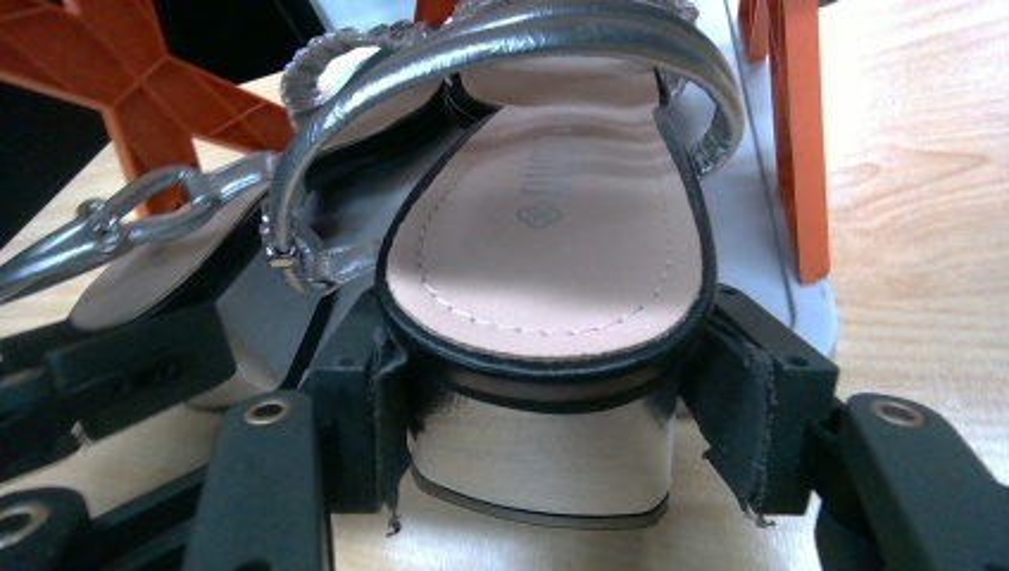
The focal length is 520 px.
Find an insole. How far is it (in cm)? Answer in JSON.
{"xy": [543, 270], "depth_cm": 8.1}
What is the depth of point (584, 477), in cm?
8.0
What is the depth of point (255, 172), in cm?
15.2
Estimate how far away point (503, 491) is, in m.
0.09
